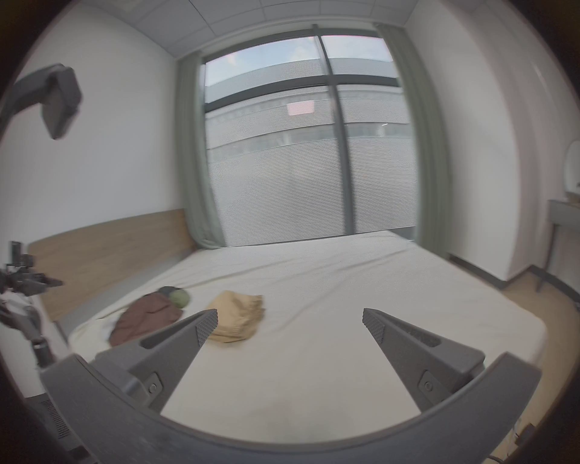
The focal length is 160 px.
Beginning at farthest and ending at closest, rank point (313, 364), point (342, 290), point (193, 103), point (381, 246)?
point (193, 103) → point (381, 246) → point (342, 290) → point (313, 364)

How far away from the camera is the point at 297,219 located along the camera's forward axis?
5.200 feet

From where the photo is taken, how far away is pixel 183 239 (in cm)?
137.0

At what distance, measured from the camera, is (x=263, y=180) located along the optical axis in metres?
1.52

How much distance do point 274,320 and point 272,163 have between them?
1.40 meters

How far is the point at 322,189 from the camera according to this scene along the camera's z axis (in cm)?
151.2

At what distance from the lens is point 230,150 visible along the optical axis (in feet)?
4.83

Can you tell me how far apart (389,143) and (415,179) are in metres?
0.44

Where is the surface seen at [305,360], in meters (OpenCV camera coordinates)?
(0.044, 0.338, 0.342)

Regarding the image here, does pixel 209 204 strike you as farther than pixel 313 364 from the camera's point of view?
Yes

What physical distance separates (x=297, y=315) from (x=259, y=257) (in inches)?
27.77

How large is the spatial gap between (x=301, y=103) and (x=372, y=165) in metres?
0.94

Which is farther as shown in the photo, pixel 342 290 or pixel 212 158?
pixel 212 158

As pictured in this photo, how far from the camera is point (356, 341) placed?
0.37 meters

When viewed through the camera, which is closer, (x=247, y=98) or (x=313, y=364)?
(x=313, y=364)

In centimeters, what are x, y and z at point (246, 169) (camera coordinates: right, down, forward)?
(-43.0, -63.9, 150.1)

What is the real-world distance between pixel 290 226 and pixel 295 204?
23.5 cm

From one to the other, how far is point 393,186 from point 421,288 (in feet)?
3.87

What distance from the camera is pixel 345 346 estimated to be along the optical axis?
364 mm

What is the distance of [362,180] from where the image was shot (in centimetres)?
136.3

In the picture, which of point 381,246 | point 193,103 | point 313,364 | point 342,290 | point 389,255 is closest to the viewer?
point 313,364

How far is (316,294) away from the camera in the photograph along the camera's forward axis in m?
0.63

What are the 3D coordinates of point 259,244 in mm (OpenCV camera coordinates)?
(-316, 125, 1640)
